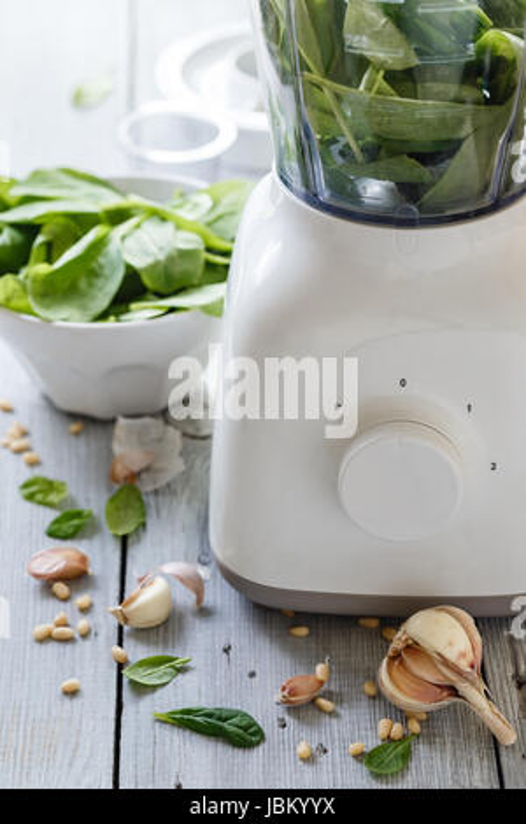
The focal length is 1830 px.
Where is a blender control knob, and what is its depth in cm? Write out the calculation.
Pixel: (402, 481)
Edges: (339, 484), (462, 477)
Span in pixels = sqrt((462 - 339)^2 + (484 - 477)^2) = 123 px
Actual span: about 4.9 cm
Depth = focal length * actual span / span in pixels = 1830 * 4.9 / 123 = 72.9 cm
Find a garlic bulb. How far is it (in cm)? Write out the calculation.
Pixel: (440, 668)
Edges: (400, 628), (514, 742)
Span in pixels = sqrt((514 - 400)^2 + (742 - 628)^2) = 161 px
Actual span: about 6.7 cm
Depth = focal length * actual span / span in pixels = 1830 * 6.7 / 161 = 76.2 cm
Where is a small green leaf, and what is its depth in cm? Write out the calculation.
Pixel: (216, 724)
Edges: (156, 712), (263, 733)
Span in pixels = sqrt((263 - 156)^2 + (733 - 712)^2) = 109 px
Actual span: about 4.5 cm
Depth = focal length * actual span / span in pixels = 1830 * 4.5 / 109 = 75.6 cm
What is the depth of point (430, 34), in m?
0.690
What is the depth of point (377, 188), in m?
0.721
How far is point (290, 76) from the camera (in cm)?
72.8
